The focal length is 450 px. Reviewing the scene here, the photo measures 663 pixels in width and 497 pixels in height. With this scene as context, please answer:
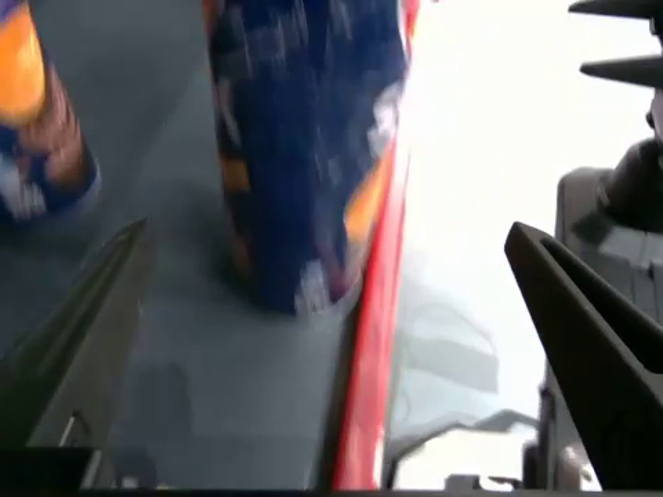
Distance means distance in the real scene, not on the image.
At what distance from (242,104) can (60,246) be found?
0.15 meters

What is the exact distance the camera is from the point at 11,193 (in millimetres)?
213

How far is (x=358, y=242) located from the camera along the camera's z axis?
19.7 cm

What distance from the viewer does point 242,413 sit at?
0.19 metres

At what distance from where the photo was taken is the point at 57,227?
0.23 metres

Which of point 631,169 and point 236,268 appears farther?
point 631,169

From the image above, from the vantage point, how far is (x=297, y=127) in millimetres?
136

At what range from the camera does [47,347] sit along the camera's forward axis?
0.08m

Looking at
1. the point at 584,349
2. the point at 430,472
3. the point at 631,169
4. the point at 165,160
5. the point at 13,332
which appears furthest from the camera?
the point at 430,472

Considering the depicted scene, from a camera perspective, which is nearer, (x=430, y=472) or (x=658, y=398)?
(x=658, y=398)

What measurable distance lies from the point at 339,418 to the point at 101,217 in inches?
6.49

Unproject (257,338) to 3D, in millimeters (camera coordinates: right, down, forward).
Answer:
(-35, 42, 208)

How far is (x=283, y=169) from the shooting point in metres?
0.15

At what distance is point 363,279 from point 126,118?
7.46 inches

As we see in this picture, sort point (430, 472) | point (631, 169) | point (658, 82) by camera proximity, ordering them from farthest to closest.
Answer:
point (430, 472) > point (631, 169) > point (658, 82)

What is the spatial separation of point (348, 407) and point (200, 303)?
0.279ft

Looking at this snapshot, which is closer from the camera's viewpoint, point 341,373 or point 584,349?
point 584,349

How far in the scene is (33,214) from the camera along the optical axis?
0.745ft

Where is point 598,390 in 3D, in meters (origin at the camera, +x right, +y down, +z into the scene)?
(0.052, 0.028, 0.092)

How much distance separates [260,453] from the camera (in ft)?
0.59

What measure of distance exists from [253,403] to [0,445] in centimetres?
13.6

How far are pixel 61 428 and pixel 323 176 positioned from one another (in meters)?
0.11

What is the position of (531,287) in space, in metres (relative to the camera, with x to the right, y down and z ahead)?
(0.051, 0.010, 0.120)
